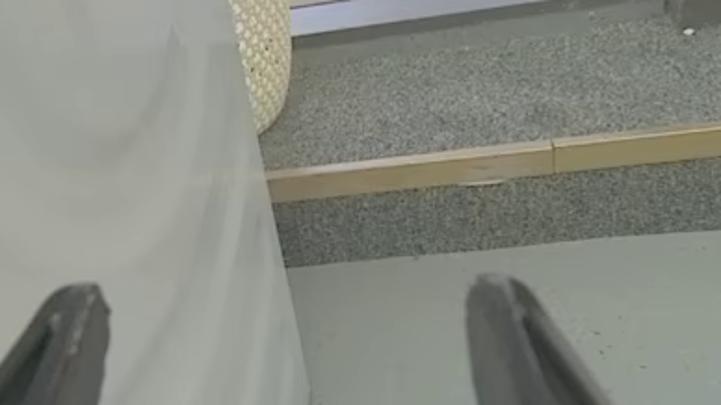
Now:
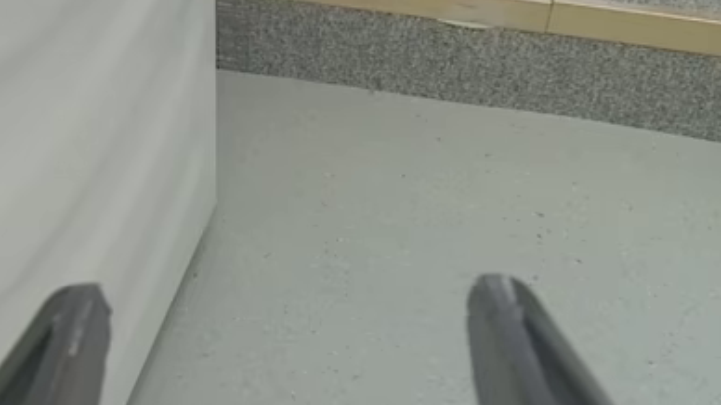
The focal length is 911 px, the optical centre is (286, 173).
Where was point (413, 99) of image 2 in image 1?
[456, 256]
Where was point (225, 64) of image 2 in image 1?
[288, 263]
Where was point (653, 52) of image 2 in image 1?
[654, 166]
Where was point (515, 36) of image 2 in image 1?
[530, 181]
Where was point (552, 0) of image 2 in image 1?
[554, 144]
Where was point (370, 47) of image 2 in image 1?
[406, 220]
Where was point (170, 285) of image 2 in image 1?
out of view
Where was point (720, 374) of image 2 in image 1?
out of view
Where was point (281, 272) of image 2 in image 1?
out of view
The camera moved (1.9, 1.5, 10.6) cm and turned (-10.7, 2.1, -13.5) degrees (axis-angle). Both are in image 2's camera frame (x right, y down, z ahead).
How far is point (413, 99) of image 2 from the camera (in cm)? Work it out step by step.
Match in image 1: (456, 256)
Lens distortion: small
Without the rotation = (456, 256) rotated by (10.7, -2.1, 13.5) degrees = (417, 120)
Disparity in y = 120 - 99 = 21 px
Pixels from centre = 120 - 173 = -53 px
Depth = (focal length · move down - pixels from centre · move ahead) / disparity = (911 · 1.5 - (-53) · 10.6) / 21 = (1366.5 - (-561.8)) / 21 = 1928.3 / 21 = 91.8 cm
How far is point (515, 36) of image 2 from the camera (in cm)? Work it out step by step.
Match in image 1: (530, 181)
Lens distortion: small
Without the rotation = (530, 181) rotated by (10.7, -2.1, 13.5) degrees = (508, 65)
Disparity in y = 65 - 36 = 29 px
Pixels from centre = 65 - 173 = -108 px
Depth = (focal length · move down - pixels from centre · move ahead) / disparity = (911 · 1.5 - (-108) · 10.6) / 29 = (1366.5 - (-1144.8)) / 29 = 2511.3 / 29 = 86.6 cm
